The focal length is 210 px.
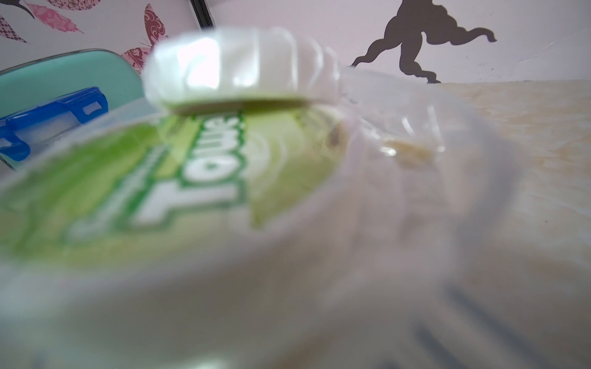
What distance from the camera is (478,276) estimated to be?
0.138 metres

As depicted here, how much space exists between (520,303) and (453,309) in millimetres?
36

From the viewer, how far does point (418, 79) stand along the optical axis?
0.417 meters

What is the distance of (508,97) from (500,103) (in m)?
0.023

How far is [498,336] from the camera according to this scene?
0.378 ft

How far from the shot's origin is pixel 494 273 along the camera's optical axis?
5.41 inches

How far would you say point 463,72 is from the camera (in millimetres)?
371

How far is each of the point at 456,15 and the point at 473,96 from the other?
140mm

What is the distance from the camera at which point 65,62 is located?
0.356 m

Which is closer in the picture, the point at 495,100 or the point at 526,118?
the point at 526,118

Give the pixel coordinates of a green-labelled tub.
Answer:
(159, 179)

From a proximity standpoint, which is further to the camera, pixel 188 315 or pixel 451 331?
pixel 451 331

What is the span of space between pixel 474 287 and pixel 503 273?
2.2 cm

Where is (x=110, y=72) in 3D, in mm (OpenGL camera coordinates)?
(-343, 188, -399)

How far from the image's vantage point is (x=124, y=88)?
420mm

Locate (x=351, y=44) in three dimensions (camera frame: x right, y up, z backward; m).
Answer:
(0.142, 0.276, -0.459)

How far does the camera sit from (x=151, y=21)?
1.891ft

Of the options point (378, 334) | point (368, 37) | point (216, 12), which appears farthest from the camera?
point (216, 12)
